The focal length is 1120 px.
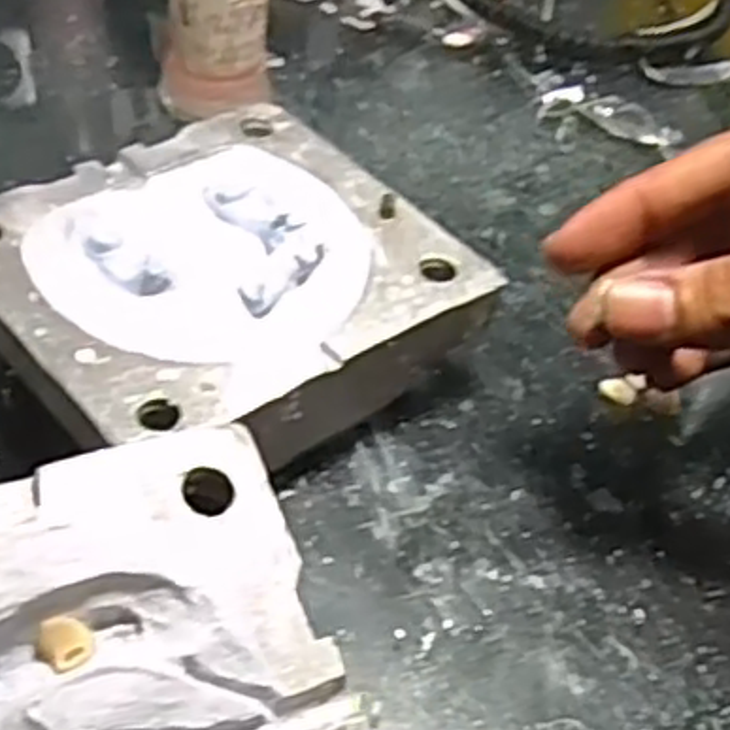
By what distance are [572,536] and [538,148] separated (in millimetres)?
196

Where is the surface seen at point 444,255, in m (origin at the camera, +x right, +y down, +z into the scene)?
(0.023, -0.031, 0.332)

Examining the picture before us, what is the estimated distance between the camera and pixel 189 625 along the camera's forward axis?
0.207 meters

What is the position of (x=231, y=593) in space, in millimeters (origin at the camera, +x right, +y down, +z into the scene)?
(-26, 45, 215)

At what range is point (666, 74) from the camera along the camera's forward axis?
499 mm

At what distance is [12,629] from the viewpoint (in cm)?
19.9

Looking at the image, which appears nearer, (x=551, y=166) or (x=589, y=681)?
(x=589, y=681)

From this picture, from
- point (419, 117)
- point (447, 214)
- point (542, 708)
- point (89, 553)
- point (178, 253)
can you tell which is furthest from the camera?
point (419, 117)

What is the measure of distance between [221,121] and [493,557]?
0.167m

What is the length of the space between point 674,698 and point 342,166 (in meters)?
0.187

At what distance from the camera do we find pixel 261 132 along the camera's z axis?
36.8 cm

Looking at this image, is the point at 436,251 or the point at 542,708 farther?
the point at 436,251

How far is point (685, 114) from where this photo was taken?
49.1 cm

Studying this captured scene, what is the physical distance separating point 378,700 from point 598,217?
0.433ft

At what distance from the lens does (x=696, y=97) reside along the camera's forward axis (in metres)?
0.496

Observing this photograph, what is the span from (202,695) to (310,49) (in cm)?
35.4

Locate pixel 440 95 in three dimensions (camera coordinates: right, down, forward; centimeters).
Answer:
(3.1, -11.1, 47.7)

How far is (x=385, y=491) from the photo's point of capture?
12.55 inches

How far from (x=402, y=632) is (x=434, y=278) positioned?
104 mm

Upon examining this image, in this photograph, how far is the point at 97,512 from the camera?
0.215 m

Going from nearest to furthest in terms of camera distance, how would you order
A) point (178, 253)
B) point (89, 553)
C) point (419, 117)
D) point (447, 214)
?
point (89, 553) < point (178, 253) < point (447, 214) < point (419, 117)

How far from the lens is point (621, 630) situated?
29.4cm
